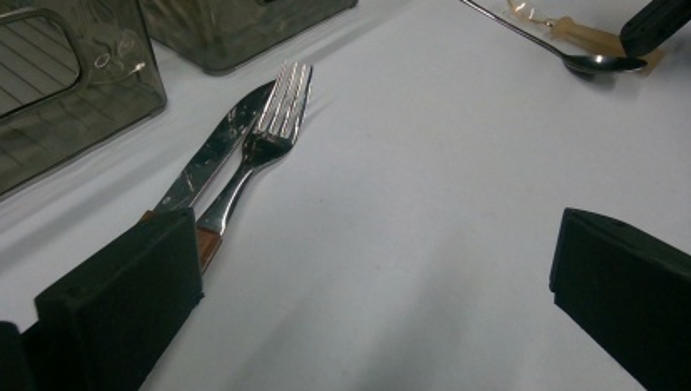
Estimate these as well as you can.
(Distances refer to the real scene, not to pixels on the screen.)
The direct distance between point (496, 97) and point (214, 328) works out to 8 inches.
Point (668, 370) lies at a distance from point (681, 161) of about 9 inches.
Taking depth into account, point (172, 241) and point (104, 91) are 5 inches apart.
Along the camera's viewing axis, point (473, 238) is 6 inches out.
